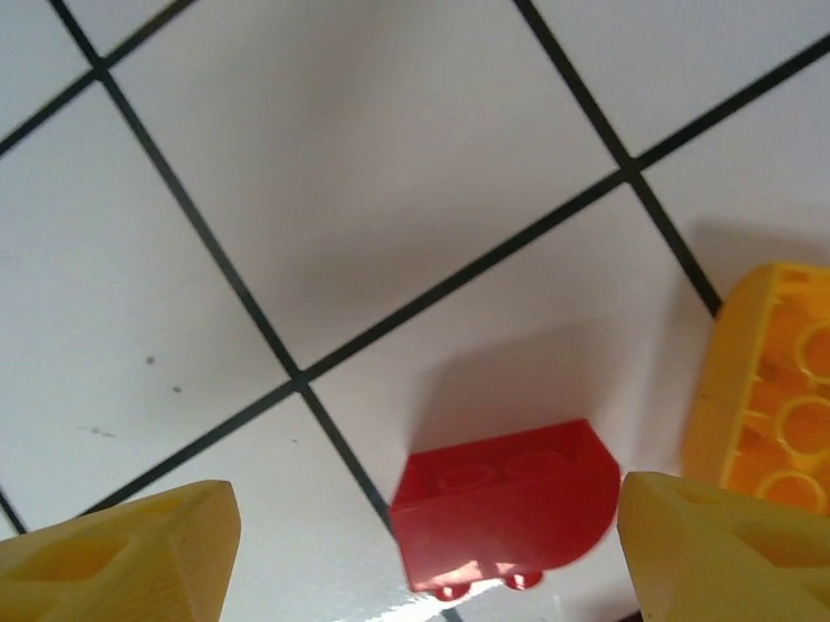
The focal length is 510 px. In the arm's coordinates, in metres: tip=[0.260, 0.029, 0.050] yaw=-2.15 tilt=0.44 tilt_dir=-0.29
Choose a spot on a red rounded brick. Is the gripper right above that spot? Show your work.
Red rounded brick: pixel (506, 518)
Spot straight below the gripper: (443, 445)
Gap right in the picture ≈ 0.015 m
Gap up in the picture ≈ -0.010 m
Picture right, in the arm's axes = (cos(yaw), sin(yaw)) = (cos(-2.15), sin(-2.15)) = (-0.547, -0.837)
Picture up, in the arm's axes = (-sin(yaw), cos(yaw)) = (0.837, -0.547)
Move = gap right × picture right + gap up × picture up = 0.015 × (-0.547, -0.837) + (-0.010) × (0.837, -0.547) = (-0.017, -0.007) m
Target = tip + move = (0.260, 0.029) + (-0.017, -0.007) = (0.243, 0.022) m
Distance to move = √((-0.017)² + (-0.007)²) = 0.018 m
Lined up (within 0.02 m)? 0.018 < 0.02, so yes
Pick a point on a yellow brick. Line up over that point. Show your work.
Yellow brick: pixel (778, 402)
Spot straight below the gripper: (443, 445)
Gap right in the picture ≈ 0.075 m
Gap up in the picture ≈ 0.013 m
Picture right, in the arm's axes = (cos(yaw), sin(yaw)) = (cos(-2.15), sin(-2.15)) = (-0.547, -0.837)
Picture up, in the arm's axes = (-sin(yaw), cos(yaw)) = (0.837, -0.547)
Move = gap right × picture right + gap up × picture up = 0.075 × (-0.547, -0.837) + 0.013 × (0.837, -0.547) = (-0.030, -0.070) m
Target = tip + move = (0.260, 0.029) + (-0.030, -0.070) = (0.230, -0.041) m
Distance to move = √((-0.030)² + (-0.070)²) = 0.076 m
Lined up before moving (within 0.02 m)? 0.076 ≥ 0.02, so no
